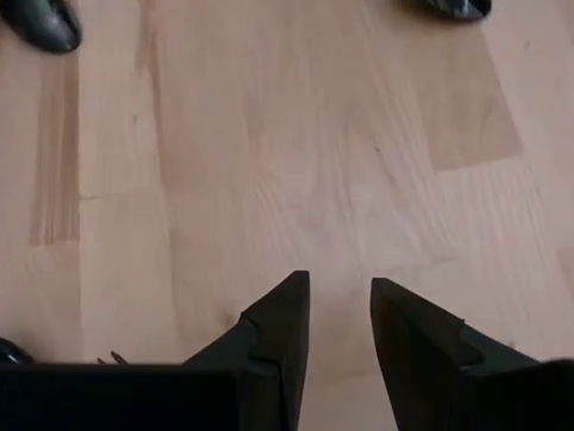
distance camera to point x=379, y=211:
8in
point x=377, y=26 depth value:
9in
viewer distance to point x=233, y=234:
8in
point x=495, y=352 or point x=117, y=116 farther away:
point x=117, y=116
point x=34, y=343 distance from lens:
8in
